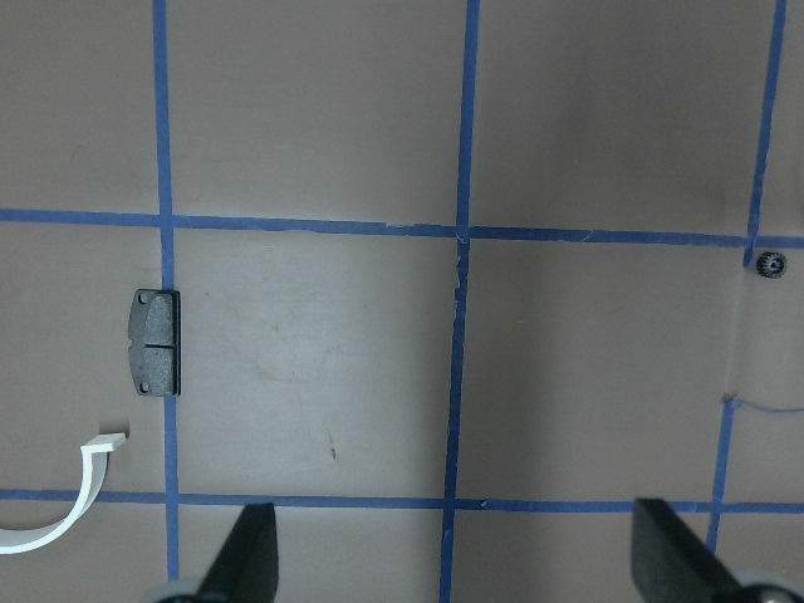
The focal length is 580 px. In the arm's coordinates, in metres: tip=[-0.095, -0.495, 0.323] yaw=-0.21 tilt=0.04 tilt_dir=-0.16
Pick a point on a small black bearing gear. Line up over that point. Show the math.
Small black bearing gear: at (771, 264)
Going straight down, the gripper lands at: (407, 329)
Offset right in the picture ≈ 0.306 m
Offset up in the picture ≈ 0.047 m
Picture right, in the arm's axes = (cos(yaw), sin(yaw)) = (cos(-0.21), sin(-0.21)) = (0.978, -0.208)
Picture up, in the arm's axes = (-sin(yaw), cos(yaw)) = (0.208, 0.978)
Move = offset right × picture right + offset up × picture up = 0.306 × (0.978, -0.208) + 0.047 × (0.208, 0.978) = (0.309, -0.018) m
New position = tip + move = (-0.095, -0.495) + (0.309, -0.018) = (0.214, -0.513) m
Distance to move = √(0.309² + (-0.018)²) = 0.310 m
Lined up before the move (within 0.02 m)? 0.310 ≥ 0.02, so no
